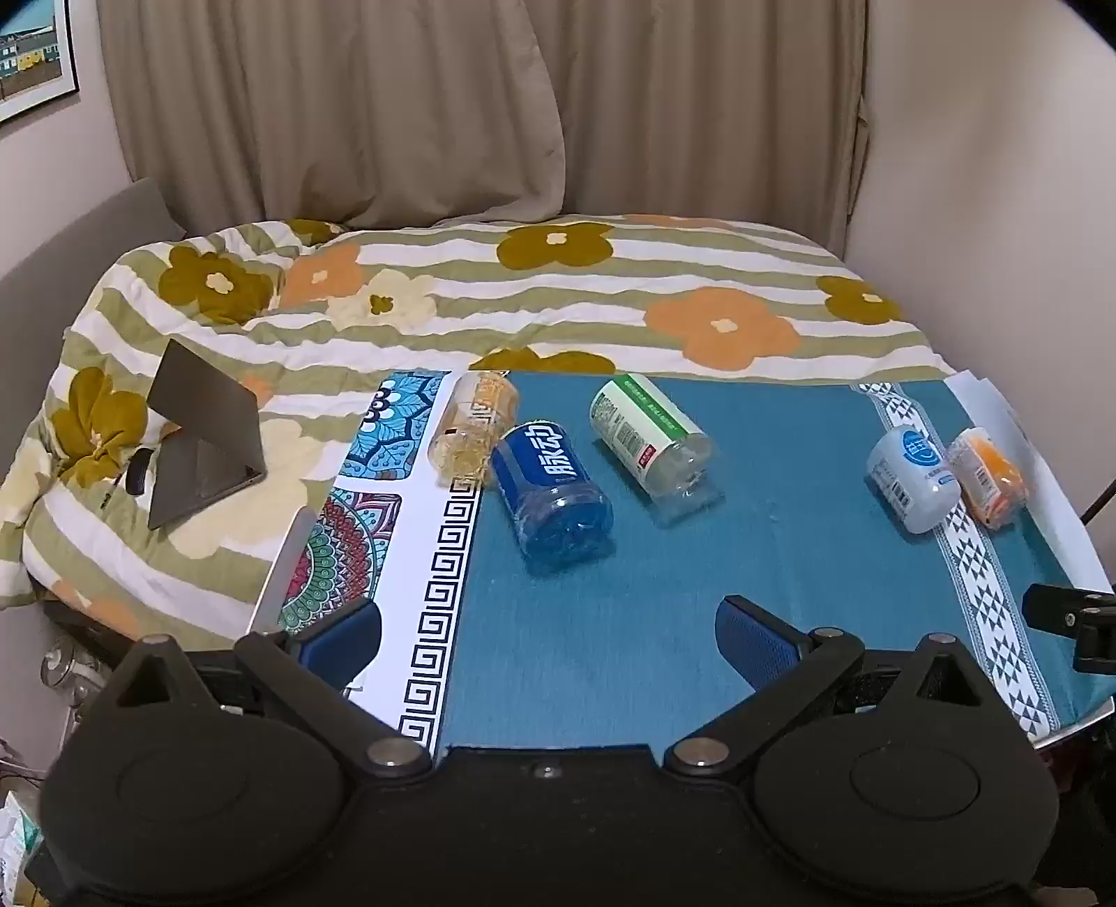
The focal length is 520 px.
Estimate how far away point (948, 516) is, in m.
0.368
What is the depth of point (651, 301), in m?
0.949
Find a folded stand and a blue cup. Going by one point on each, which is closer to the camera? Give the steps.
Folded stand: at (203, 433), depth ~ 61.6 cm
Blue cup: at (552, 492), depth ~ 33.0 cm
Depths: 33.0 < 61.6
Closer: blue cup
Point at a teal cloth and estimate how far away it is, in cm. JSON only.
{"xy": [663, 594], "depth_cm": 34.5}
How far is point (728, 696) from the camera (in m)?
0.291
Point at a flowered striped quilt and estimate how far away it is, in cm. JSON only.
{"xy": [559, 294], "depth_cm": 97.8}
